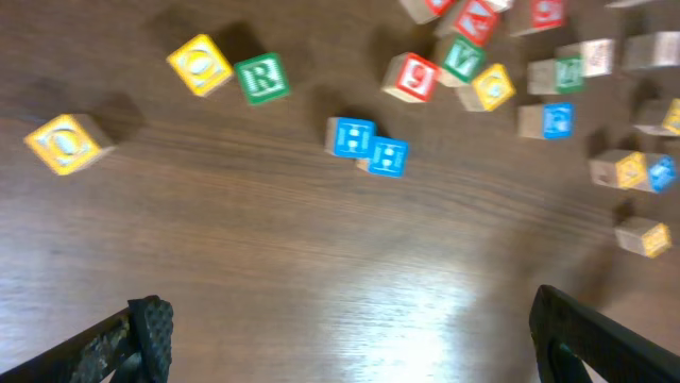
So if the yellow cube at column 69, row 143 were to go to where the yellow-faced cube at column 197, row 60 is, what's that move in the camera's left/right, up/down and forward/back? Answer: right: 3.2 in, up: 2.3 in, forward: 0.3 in
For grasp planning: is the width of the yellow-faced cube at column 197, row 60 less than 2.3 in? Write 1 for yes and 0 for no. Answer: 1
